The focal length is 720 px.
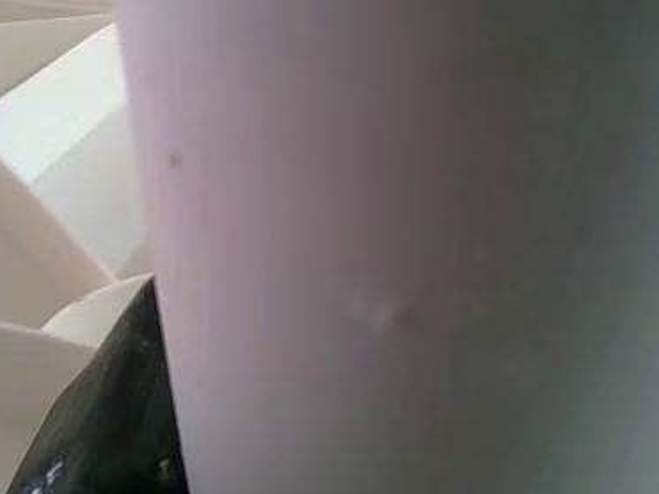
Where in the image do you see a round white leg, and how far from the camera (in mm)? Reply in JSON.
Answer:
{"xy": [466, 215], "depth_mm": 48}

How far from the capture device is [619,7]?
0.041 m

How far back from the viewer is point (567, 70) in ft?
0.141

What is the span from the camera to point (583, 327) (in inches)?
2.04

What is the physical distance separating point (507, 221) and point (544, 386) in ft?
0.046

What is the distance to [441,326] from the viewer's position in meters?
0.052

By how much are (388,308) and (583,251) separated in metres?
0.014

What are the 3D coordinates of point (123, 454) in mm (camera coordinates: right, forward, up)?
(-17, 61, -17)

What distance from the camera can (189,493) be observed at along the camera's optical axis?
0.062m

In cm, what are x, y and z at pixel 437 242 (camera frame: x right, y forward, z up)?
(0.7, 4.9, 0.0)

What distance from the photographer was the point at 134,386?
0.065 meters

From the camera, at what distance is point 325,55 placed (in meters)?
0.045

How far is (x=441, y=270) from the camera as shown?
50 mm

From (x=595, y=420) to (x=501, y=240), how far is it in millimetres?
18
